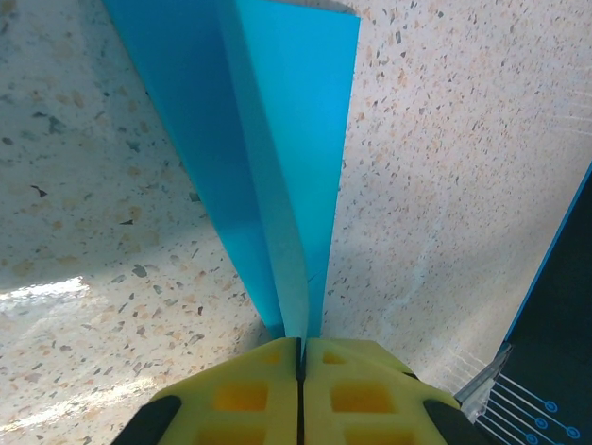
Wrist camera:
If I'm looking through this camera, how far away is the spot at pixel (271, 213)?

about 4.8in

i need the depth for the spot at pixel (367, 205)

about 6.7in

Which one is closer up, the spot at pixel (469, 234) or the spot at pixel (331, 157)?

the spot at pixel (331, 157)

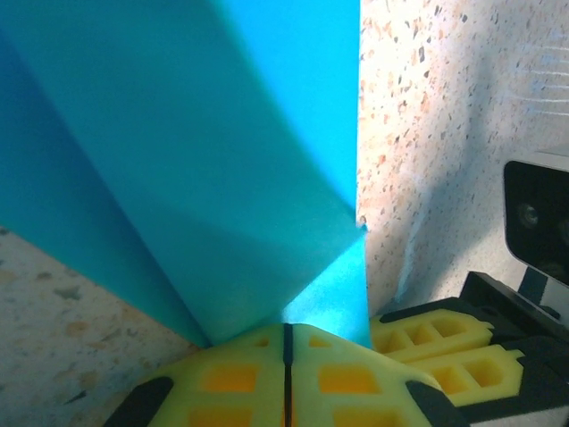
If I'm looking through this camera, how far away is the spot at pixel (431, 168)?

about 5.3in

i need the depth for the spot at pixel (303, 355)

about 2.8in

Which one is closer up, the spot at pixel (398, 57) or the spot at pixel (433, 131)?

the spot at pixel (398, 57)

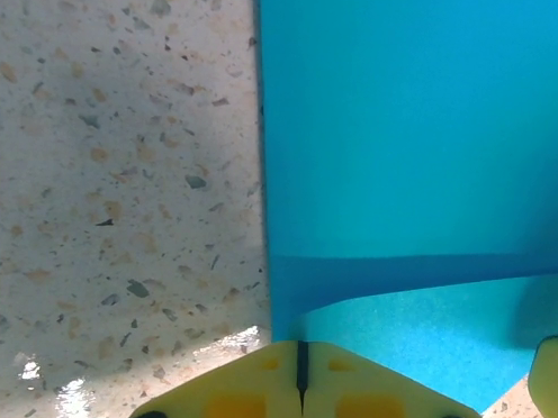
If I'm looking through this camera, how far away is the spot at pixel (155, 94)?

about 3.5in

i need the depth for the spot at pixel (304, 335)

about 4.2in

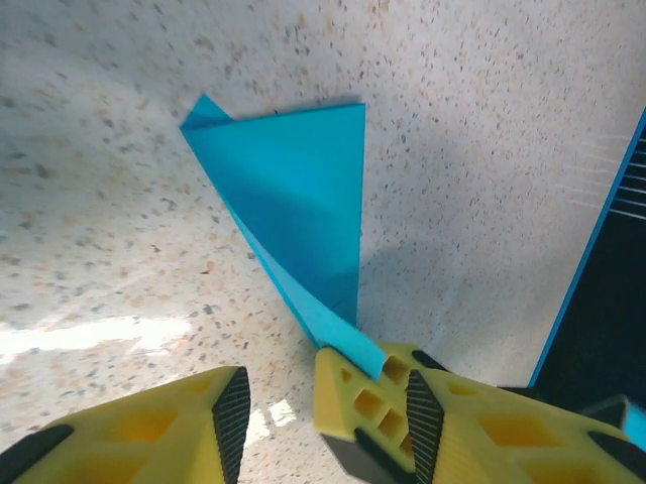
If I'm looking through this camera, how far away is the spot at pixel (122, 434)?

about 2.7in

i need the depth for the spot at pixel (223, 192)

about 5.5in

